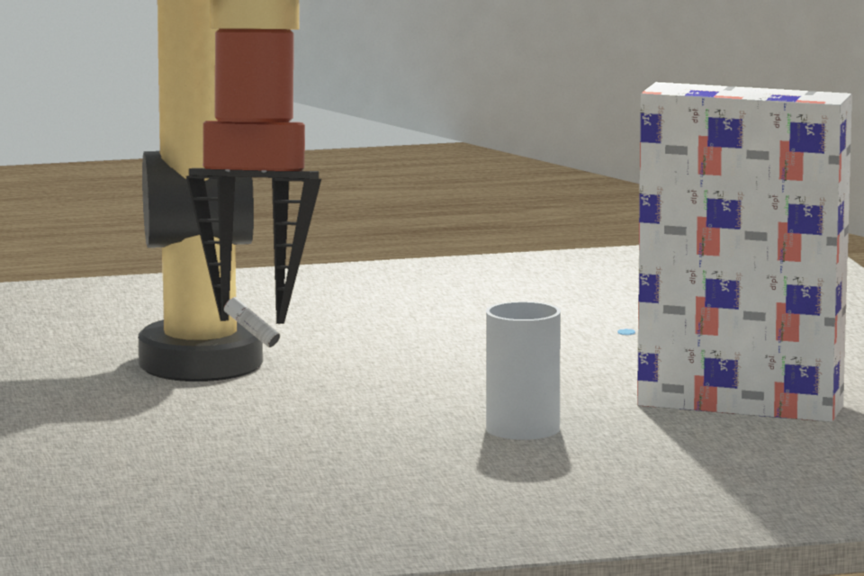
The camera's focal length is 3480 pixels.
From the camera, how far is the battery at <252, 322>?
=> 9.0 ft
For the log: distance between the mug at <523, 370> and the box at <743, 250>?
=> 0.8 ft
Determine the distance from the battery at <252, 322> to the surface at <620, 432>.
=> 1.6 ft
How far into the scene is the mug at <523, 370>, counting from the camera?
=> 10.1 ft
Say the depth of the box at <743, 250>.
=> 10.3 ft
Work out how far the surface at <321, 158> is from the camera's viewpoint.
=> 25.2 ft
